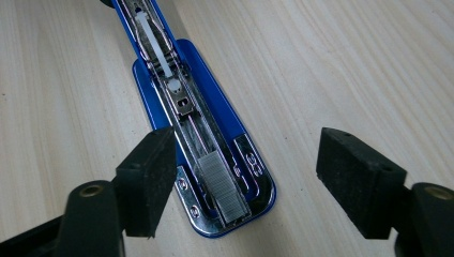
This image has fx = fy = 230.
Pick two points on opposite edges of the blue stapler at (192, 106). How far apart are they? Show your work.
Physical span: about 5.2 cm
Endpoints: (151, 124), (222, 93)
Apparent span = sqrt((222 - 151)^2 + (124 - 93)^2) = 77 px
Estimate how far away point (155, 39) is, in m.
0.144
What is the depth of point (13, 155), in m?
0.165
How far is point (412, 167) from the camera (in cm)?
15.0
